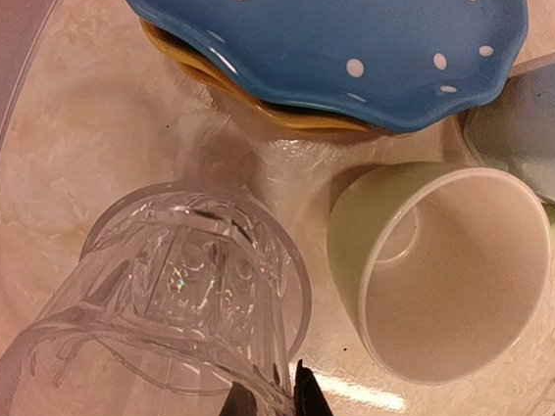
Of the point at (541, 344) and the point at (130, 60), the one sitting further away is the point at (541, 344).
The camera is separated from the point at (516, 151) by 13.4cm.
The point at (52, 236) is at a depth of 19.4cm.
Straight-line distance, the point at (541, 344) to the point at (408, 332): 21.1cm.
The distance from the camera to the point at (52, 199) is 19.0cm.
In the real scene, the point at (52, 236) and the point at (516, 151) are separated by 27.0cm, point to point.
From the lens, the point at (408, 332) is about 13.9cm away.
